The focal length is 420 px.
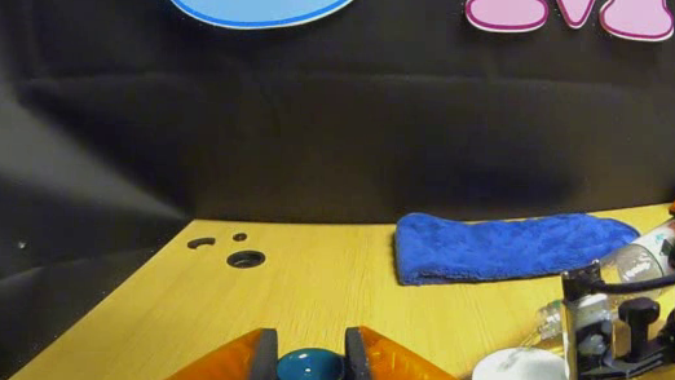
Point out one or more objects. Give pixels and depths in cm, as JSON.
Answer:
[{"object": "fluffy blue cloth towel", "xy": [510, 244], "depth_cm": 55.6}, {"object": "dark teal lid", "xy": [308, 374], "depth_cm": 12.3}]

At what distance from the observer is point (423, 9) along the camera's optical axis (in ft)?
1.495

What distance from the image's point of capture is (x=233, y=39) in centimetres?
48.3

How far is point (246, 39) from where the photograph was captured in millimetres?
482

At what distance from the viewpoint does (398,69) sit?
0.500 meters

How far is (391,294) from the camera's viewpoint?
0.483 metres

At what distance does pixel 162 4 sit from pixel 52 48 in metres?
0.208

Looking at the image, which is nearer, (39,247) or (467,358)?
(467,358)

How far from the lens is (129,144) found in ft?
1.927

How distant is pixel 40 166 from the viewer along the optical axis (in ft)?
1.868

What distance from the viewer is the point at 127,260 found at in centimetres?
68.0

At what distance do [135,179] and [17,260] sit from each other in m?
0.294

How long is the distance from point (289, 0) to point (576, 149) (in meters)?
0.466

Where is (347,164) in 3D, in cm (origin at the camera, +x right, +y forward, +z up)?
(1.4, 59.2, 4.0)

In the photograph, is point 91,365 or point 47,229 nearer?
point 91,365

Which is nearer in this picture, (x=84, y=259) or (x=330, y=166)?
(x=330, y=166)

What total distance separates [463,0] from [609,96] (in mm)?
271

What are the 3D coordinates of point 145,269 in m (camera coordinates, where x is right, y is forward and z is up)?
(-0.263, 0.532, -0.132)
